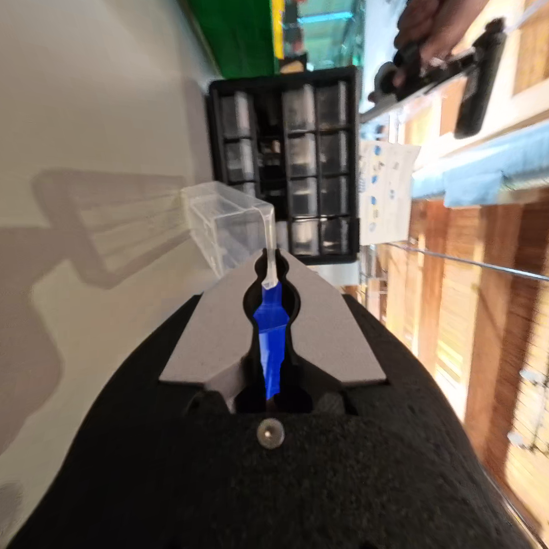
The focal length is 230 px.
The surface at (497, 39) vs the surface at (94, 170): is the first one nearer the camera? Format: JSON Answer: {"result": false}
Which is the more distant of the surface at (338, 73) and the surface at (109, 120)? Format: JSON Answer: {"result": "surface at (338, 73)"}
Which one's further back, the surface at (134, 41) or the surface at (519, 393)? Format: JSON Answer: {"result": "surface at (519, 393)"}
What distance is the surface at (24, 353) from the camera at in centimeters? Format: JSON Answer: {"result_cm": 9.1}
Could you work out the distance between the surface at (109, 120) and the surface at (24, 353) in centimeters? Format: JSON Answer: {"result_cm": 13.8}
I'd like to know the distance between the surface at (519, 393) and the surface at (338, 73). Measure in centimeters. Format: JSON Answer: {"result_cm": 426.1}
